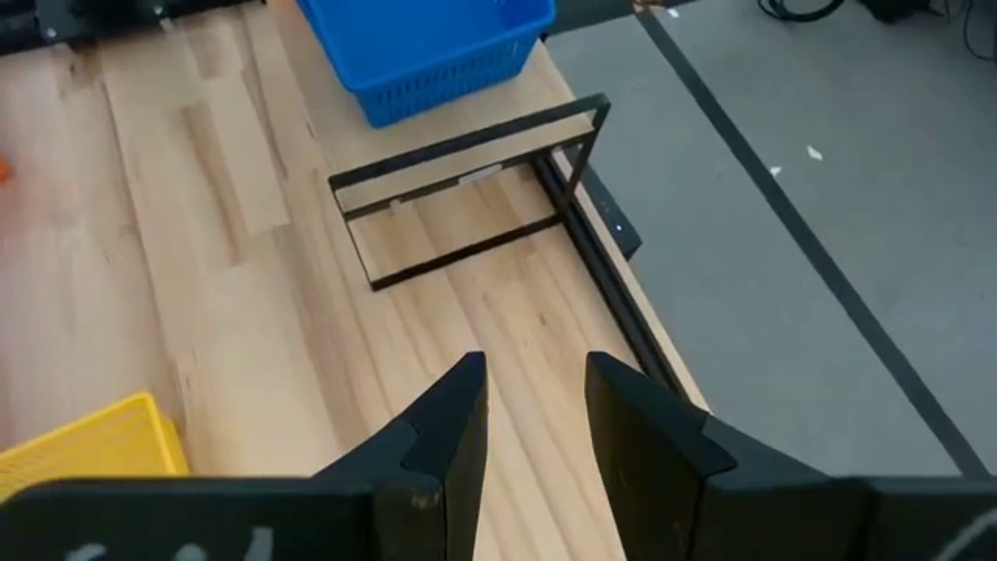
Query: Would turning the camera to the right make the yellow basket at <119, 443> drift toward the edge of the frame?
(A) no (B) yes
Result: B
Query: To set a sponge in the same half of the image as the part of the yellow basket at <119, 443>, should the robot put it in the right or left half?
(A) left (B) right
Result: A
